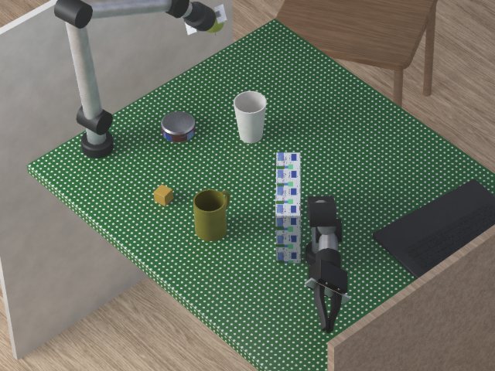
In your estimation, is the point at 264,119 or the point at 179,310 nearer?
the point at 264,119

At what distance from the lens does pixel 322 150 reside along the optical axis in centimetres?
484.4

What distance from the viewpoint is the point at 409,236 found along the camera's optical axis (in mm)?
4611

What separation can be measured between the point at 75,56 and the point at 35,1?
7.053ft

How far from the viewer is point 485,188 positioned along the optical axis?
4.718 meters

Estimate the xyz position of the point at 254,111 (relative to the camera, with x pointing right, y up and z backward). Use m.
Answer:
(0.018, 0.184, -4.872)

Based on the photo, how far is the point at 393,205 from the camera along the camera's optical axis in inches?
185.18

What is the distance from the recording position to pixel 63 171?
4814mm

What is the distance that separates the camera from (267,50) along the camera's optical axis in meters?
5.115

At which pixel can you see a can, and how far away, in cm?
[178, 127], 486.5 cm

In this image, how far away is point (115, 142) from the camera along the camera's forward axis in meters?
4.882

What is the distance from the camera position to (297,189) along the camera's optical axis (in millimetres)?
4522

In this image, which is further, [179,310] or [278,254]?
[179,310]

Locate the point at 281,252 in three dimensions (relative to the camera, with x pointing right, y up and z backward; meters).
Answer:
(0.080, -0.155, -4.551)

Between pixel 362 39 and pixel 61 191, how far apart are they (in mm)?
1399

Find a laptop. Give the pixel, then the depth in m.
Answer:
(438,228), 4.629 m

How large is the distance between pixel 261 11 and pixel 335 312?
8.206ft

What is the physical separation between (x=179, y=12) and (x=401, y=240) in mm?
797

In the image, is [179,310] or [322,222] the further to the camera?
[179,310]
